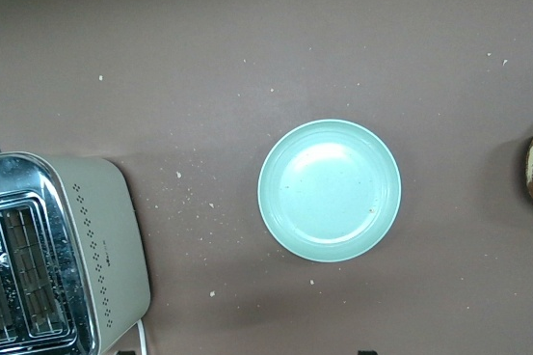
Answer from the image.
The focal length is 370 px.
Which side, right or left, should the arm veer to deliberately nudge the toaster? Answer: left
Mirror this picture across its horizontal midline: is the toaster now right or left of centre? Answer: left
